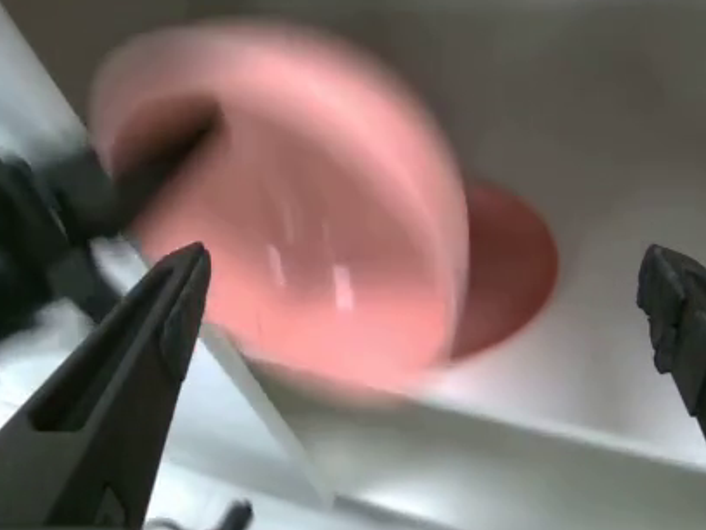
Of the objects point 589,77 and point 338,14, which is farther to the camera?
point 338,14

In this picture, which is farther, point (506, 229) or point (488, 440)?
point (488, 440)

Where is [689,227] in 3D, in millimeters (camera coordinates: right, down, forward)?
(226, -25, 366)

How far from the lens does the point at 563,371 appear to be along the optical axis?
1.056 feet

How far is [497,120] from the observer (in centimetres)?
47.1

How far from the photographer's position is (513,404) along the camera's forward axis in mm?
316

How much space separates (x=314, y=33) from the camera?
0.61 m

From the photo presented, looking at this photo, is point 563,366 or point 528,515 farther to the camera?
point 528,515

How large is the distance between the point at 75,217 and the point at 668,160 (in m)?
0.39

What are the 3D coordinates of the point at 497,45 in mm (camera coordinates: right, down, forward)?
(138, -208, 534)

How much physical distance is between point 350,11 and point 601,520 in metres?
0.58

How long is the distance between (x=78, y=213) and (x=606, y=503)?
20.20 inches

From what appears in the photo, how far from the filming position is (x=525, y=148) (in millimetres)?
445

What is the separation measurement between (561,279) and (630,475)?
0.28m

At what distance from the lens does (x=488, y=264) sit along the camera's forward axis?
1.240 feet

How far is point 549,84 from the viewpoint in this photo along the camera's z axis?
0.49m

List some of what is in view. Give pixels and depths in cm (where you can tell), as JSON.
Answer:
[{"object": "bowl", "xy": [286, 206]}, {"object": "darker red dish", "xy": [518, 274], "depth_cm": 37.0}]

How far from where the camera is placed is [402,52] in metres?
0.56
